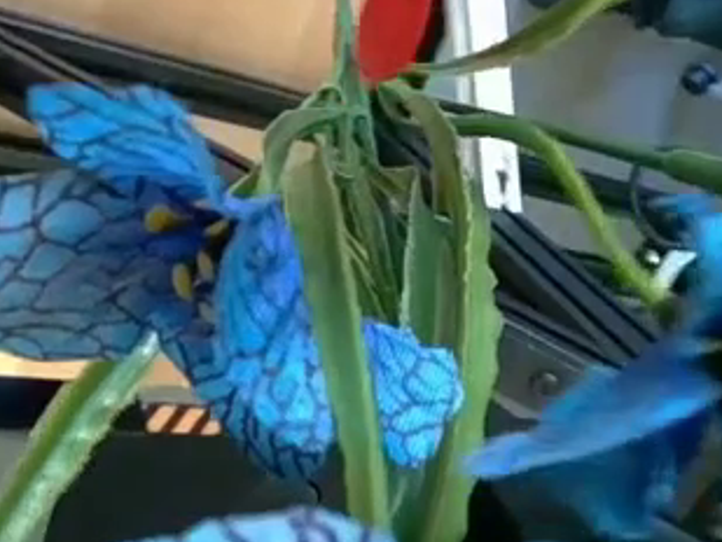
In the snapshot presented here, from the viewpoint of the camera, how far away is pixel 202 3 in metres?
0.346

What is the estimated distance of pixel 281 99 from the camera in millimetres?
372

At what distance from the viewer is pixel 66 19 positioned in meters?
0.324

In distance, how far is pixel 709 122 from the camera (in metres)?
1.617

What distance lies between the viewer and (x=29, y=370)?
426 mm

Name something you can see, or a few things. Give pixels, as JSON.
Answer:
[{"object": "blue flower sprig", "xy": [260, 332]}]

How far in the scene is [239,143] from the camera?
379 mm

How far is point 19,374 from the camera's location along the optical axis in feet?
1.395

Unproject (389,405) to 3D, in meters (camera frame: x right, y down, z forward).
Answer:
(0.003, 0.016, 0.090)

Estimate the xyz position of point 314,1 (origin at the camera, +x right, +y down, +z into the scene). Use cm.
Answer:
(-2.4, -13.3, 37.0)

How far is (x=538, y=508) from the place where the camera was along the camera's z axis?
0.216 ft
